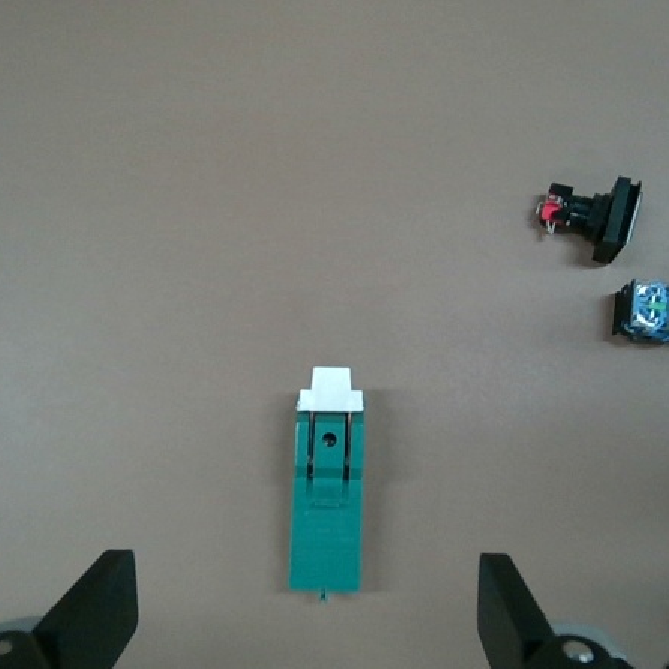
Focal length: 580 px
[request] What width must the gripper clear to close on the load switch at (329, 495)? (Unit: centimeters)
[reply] 4.3 centimeters or so.
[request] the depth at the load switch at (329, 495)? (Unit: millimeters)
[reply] It's roughly 351 millimeters from the lens.
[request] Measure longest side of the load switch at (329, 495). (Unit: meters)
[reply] Estimated 0.137 meters.
